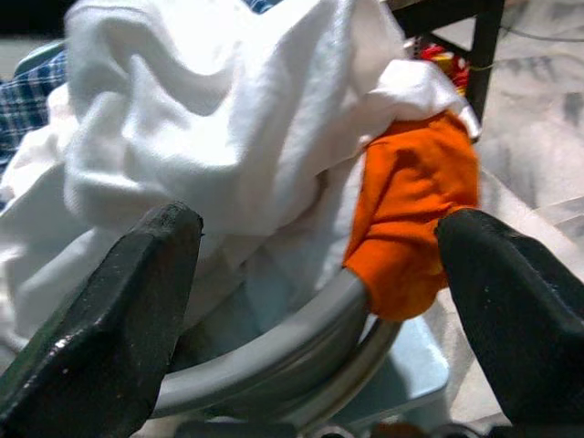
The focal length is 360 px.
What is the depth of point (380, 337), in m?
0.195
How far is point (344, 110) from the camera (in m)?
0.158
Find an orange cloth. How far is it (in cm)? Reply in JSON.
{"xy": [411, 220], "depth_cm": 16.7}
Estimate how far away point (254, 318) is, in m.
0.212
